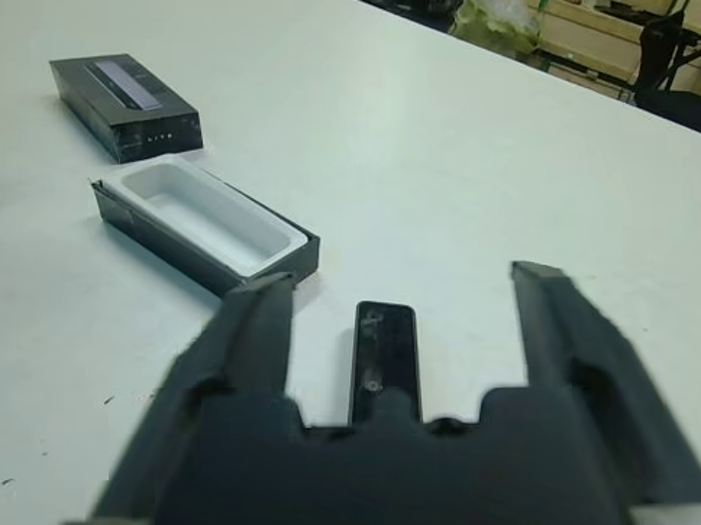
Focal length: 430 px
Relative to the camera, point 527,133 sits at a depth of 41.2 cm.
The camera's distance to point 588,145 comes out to 41.3 cm.
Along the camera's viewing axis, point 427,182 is 31.5 cm out.
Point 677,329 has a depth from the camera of 22.4 cm.
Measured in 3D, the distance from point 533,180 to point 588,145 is 12.4 cm.
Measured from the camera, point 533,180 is 34.1 cm away.
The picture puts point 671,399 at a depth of 18.6 cm.
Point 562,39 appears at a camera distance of 234.9 cm.
